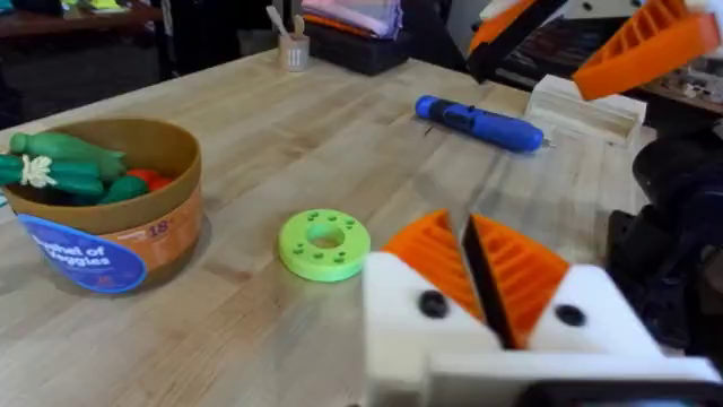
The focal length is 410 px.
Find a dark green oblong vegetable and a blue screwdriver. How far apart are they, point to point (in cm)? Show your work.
Dark green oblong vegetable: at (68, 179), depth ≈ 30.0 cm
Blue screwdriver: at (480, 122), depth ≈ 65.8 cm
Difference across the image ≈ 42.3 cm
Depth difference = 65.8 - 30.0 = 35.8 cm
Distance = sqrt(difference across the image^2 + depth difference^2) = sqrt(42.3^2 + 35.8^2) = 55.4 cm
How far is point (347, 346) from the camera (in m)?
0.33
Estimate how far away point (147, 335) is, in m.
0.31
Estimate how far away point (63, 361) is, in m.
0.29
